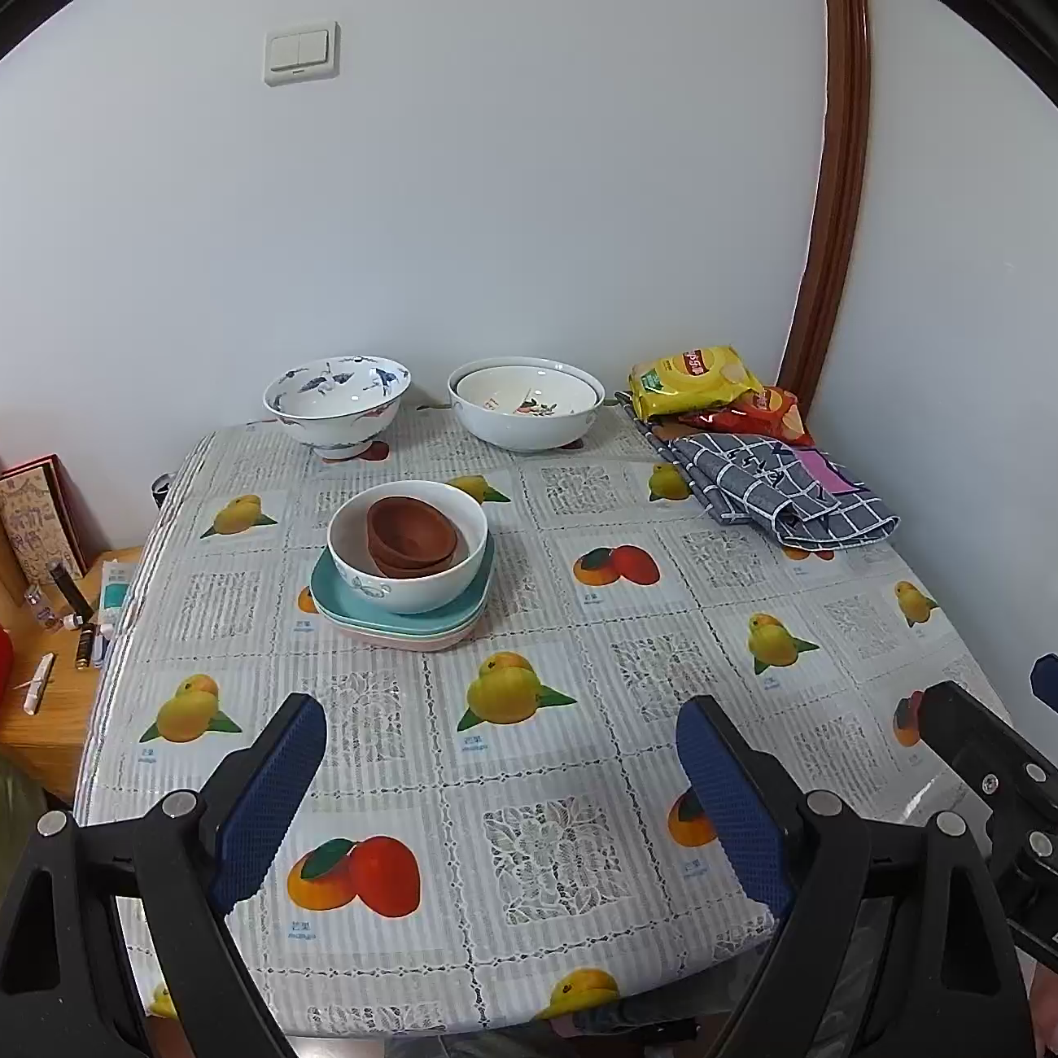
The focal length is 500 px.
If the camera swivels sideways, in which direction, left or right, is the blue plate seen at 330,592 lost before it is ever centred?
right
Would the blue plate seen at 330,592 have to move rightward in the picture to reach its centre?
yes
